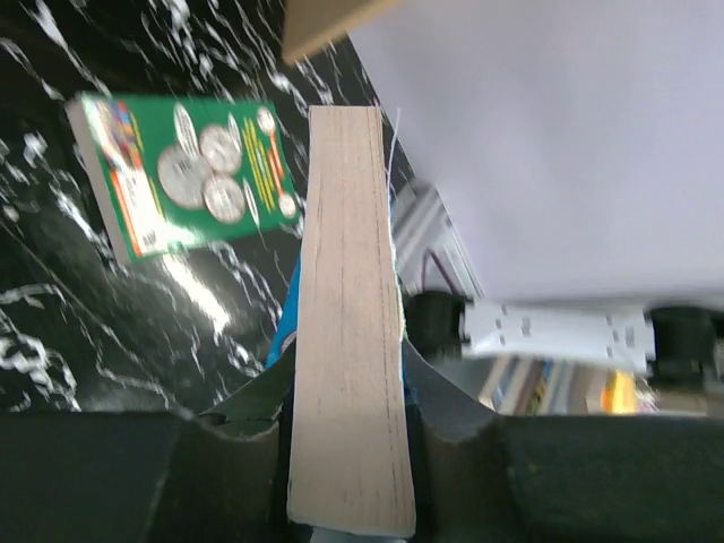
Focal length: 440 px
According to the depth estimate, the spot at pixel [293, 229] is 52.2 centimeters from the camera.
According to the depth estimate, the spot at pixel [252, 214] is 45.0 centimeters from the camera.
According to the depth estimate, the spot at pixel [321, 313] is 9.4 centimeters from the camera.
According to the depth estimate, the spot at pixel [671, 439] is 3.4 centimeters from the camera.
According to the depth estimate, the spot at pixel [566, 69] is 56.2 centimeters from the camera.
